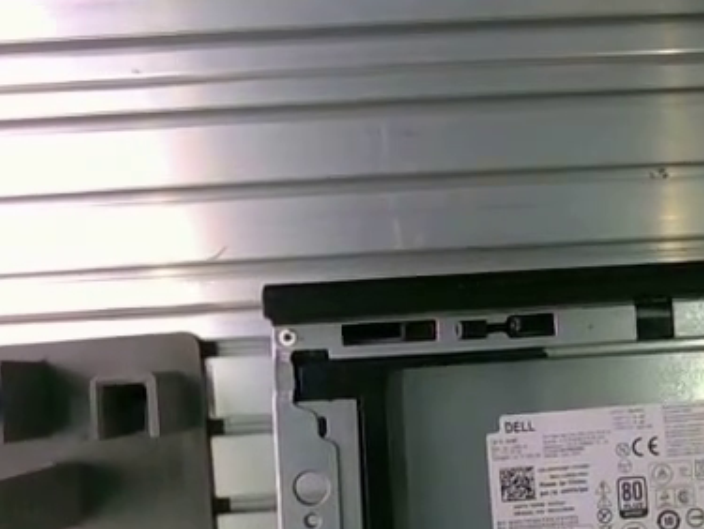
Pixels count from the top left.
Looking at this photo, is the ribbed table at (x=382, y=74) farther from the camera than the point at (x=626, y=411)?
yep
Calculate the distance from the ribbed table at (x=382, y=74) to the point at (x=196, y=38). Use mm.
about 97 mm
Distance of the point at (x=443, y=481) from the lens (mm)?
about 211 mm
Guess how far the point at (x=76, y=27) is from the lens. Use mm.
about 407 mm
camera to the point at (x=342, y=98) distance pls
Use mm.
about 394 mm
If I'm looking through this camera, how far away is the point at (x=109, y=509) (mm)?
about 366 mm
